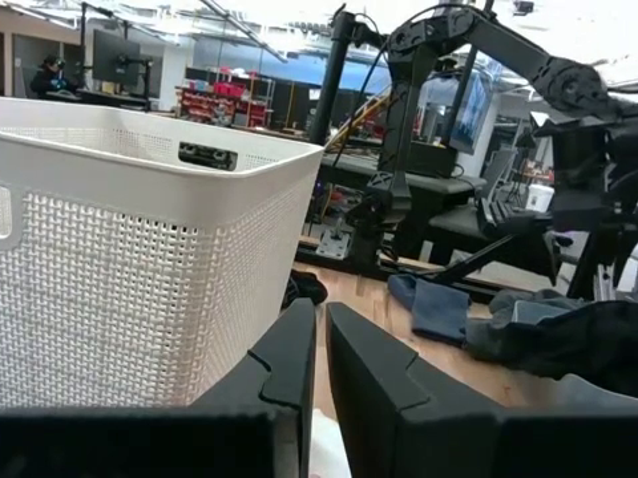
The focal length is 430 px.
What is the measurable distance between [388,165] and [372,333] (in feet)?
2.045

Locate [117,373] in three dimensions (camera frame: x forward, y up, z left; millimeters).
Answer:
(209, -69, 103)

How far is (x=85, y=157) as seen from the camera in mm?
176

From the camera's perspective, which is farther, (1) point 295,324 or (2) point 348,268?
(2) point 348,268

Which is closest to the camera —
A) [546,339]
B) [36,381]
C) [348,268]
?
[36,381]

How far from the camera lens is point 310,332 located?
0.283 ft

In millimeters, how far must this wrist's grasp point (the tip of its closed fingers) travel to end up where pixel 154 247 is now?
108

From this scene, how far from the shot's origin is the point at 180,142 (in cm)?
50.9

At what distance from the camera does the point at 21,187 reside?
0.184 m

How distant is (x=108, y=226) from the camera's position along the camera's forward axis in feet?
0.610

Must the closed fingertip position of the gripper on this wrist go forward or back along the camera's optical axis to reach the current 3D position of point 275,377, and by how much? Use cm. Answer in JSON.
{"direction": "back", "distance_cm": 4.4}

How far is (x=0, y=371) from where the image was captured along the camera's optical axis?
0.215 m

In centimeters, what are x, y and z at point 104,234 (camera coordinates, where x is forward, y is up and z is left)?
(18.7, 0.2, 9.8)

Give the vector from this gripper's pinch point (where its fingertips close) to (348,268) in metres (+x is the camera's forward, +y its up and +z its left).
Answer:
(0.603, -0.029, -0.047)

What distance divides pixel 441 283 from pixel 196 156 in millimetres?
426

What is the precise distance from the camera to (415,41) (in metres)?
0.649

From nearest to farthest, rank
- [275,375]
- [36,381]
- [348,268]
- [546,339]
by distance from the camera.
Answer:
1. [275,375]
2. [36,381]
3. [546,339]
4. [348,268]

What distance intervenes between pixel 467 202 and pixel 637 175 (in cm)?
57.6

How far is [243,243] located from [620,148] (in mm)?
500

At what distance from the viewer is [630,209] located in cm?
56.5

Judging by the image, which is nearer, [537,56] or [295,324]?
[295,324]

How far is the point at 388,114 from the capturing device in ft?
2.226

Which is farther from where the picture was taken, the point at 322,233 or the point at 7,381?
the point at 322,233

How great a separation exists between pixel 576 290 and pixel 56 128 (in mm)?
787

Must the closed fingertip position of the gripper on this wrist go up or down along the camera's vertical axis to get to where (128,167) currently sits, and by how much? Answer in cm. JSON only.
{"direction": "up", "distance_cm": 5.0}

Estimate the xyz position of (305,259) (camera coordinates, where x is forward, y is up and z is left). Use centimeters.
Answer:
(70.8, -3.4, 2.5)

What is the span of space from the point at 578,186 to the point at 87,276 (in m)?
0.585
